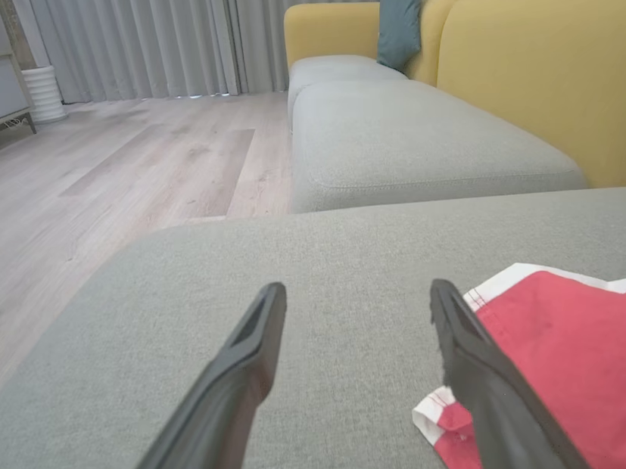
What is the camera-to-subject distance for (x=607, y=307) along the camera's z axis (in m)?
0.195

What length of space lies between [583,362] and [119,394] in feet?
0.962

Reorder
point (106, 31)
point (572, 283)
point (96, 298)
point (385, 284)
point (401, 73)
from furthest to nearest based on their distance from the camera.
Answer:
point (106, 31)
point (401, 73)
point (96, 298)
point (385, 284)
point (572, 283)

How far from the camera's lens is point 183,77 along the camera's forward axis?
3574mm

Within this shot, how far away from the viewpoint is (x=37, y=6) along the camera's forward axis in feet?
10.811

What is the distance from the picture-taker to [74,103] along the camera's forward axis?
3666mm

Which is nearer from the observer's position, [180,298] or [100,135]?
[180,298]

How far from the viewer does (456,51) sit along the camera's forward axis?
1.343 meters

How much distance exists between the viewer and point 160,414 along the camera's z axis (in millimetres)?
241

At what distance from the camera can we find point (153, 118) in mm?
2892

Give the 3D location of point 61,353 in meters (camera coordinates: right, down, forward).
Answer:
(-0.204, 0.098, 0.315)

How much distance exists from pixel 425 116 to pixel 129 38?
3416 millimetres

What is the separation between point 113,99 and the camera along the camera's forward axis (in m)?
3.659

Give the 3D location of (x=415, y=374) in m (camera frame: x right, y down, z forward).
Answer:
(0.069, 0.095, 0.237)

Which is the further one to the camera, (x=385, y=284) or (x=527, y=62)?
(x=527, y=62)

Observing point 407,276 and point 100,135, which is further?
point 100,135

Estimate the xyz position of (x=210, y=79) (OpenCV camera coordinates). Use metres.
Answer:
(-0.915, -1.407, 3.582)

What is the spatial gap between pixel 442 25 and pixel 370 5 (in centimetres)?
124.7

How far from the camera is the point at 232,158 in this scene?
1.925m

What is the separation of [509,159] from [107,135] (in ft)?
8.235

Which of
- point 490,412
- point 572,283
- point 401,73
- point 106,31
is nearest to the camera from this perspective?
point 490,412

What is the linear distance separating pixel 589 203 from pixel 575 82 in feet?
1.518

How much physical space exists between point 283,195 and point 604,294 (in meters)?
1.317
